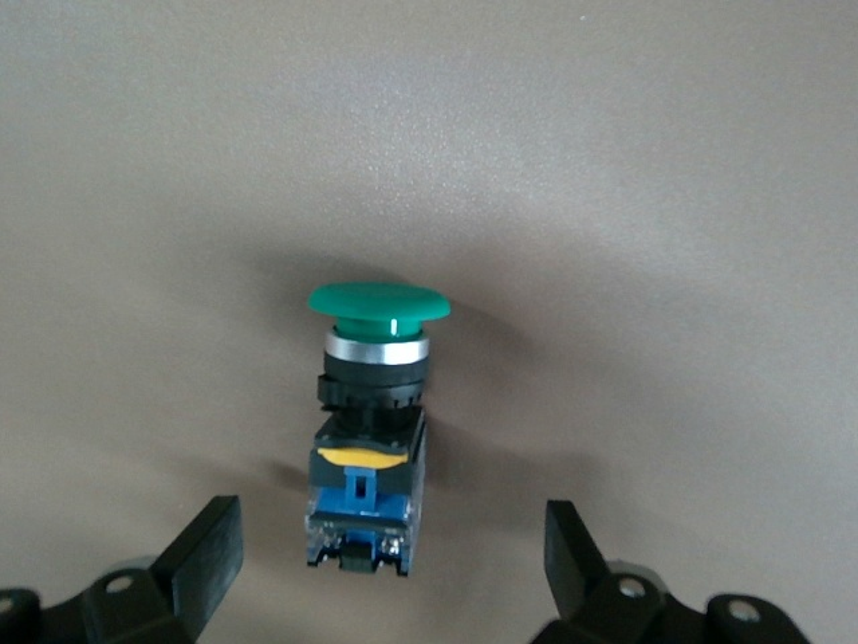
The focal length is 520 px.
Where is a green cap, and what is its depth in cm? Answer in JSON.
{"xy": [373, 311], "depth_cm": 13.0}
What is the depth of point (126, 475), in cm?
17.9
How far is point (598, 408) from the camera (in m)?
0.164
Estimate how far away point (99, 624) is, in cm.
9.5
